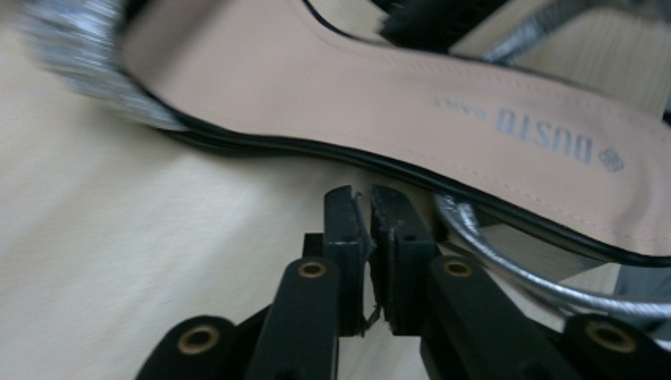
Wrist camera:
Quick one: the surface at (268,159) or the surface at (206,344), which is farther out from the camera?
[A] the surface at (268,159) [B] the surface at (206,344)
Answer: [A]
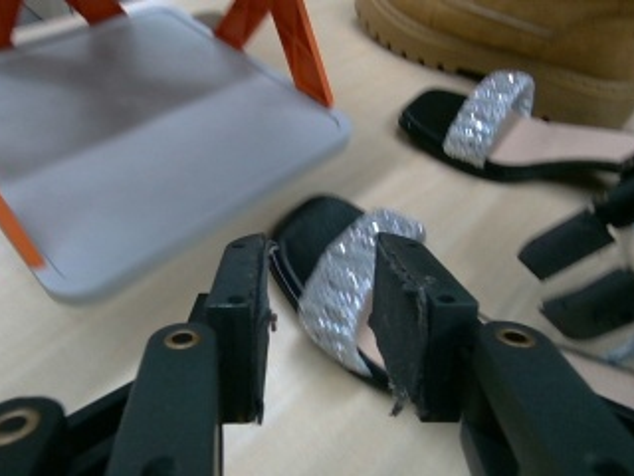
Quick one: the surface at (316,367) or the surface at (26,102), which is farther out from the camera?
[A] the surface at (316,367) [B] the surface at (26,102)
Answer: [B]
